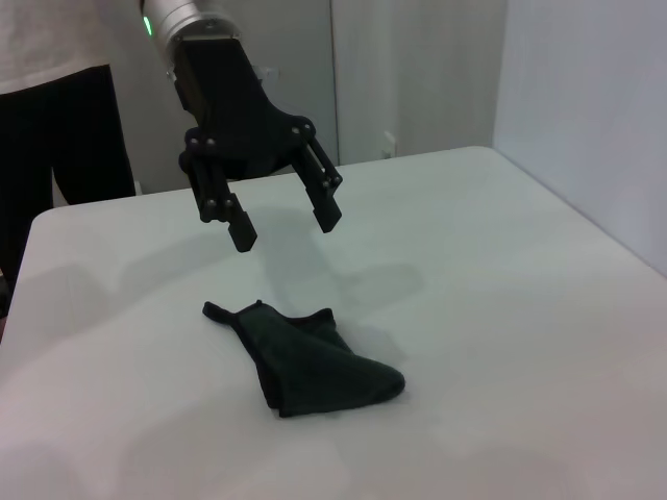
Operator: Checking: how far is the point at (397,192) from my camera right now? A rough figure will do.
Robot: The distance from the camera to the point at (397,192) is 0.76 meters.
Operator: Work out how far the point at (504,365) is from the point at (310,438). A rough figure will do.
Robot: The distance of the point at (504,365) from the point at (310,438) is about 0.17 meters.
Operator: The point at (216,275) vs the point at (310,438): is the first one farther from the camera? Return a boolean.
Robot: True
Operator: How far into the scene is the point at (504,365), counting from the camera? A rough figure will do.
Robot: The image puts the point at (504,365) at a depth of 0.51 meters.
